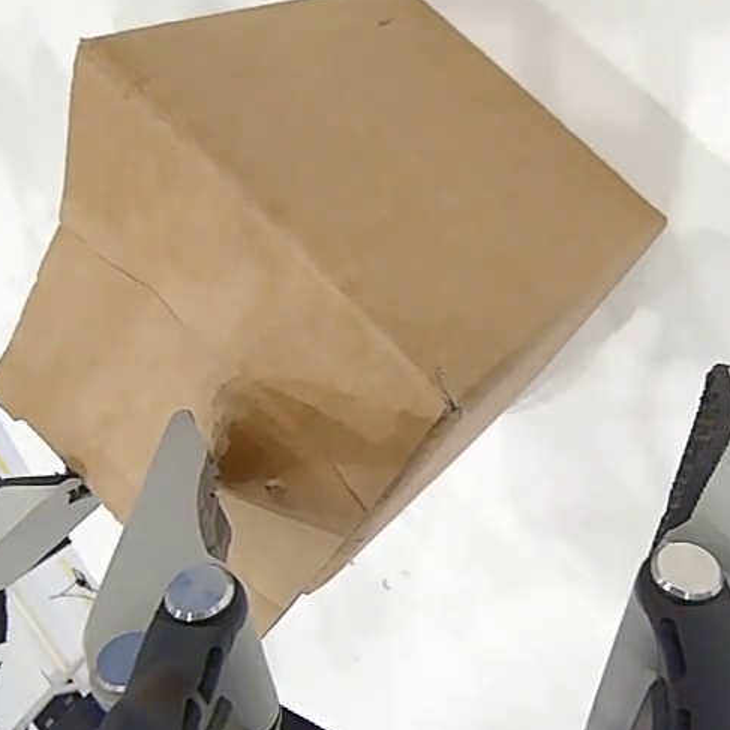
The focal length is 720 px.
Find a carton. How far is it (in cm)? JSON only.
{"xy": [342, 206], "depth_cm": 11.0}
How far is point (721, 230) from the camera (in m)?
0.14
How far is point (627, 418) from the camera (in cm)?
18.2
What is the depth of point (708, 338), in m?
0.16
